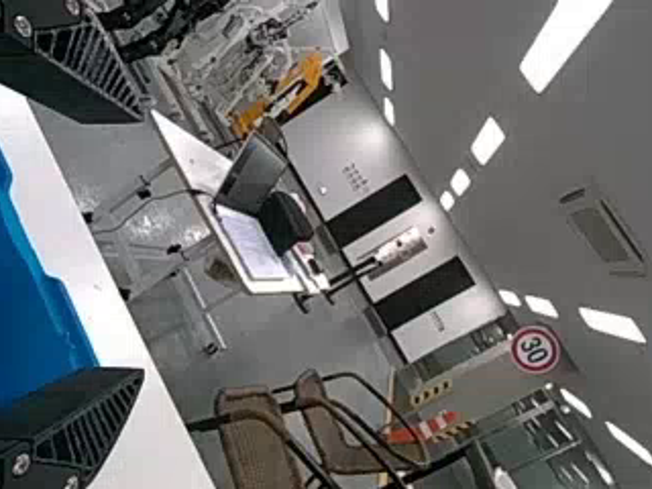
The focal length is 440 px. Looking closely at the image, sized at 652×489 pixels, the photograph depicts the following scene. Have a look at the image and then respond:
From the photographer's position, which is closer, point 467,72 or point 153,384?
point 153,384

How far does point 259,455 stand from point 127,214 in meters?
1.56

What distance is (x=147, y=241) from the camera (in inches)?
93.17

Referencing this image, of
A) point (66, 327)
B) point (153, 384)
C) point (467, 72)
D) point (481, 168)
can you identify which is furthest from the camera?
point (481, 168)

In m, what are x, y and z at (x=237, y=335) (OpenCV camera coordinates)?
(-0.581, 0.591, 2.861)

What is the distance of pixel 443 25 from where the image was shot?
180.43 inches

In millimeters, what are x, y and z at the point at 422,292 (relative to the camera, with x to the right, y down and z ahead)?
(1997, 997, 9326)

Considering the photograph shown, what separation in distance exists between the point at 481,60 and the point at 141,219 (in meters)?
3.49

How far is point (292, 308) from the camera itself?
4.56 m

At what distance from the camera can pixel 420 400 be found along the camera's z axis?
25.720 ft

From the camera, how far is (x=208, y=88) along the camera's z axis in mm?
5322

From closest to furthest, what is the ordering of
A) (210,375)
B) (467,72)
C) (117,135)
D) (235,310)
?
(210,375) < (117,135) < (235,310) < (467,72)

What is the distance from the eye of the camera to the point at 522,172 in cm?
489.9

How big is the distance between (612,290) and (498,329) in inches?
203.49

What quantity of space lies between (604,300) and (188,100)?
4880 millimetres

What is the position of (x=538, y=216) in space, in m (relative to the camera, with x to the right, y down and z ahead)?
(2.437, -0.317, 5.188)

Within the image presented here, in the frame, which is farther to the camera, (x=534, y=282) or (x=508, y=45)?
(x=534, y=282)

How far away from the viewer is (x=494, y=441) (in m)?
9.31

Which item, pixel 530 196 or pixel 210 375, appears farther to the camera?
pixel 530 196

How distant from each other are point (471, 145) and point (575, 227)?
6.749 ft

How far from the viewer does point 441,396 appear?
7.74 metres

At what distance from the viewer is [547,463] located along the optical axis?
8900mm

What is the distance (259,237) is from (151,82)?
3.02 meters
